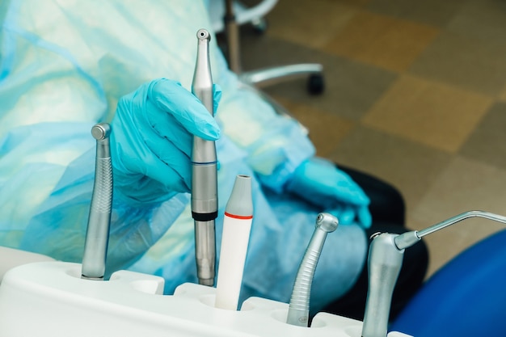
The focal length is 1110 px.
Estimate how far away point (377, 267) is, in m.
0.681
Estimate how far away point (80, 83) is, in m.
0.965
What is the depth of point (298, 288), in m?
0.703
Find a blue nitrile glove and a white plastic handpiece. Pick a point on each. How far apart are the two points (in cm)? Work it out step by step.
Blue nitrile glove: pixel (158, 140), depth ~ 82.4 cm
White plastic handpiece: pixel (234, 243), depth ~ 69.6 cm
Difference across the image ~ 9.0 cm
Depth difference = 82.4 - 69.6 = 12.8 cm
Straight-line distance = sqrt(difference across the image**2 + depth difference**2) = sqrt(9.0**2 + 12.8**2) = 15.6 cm
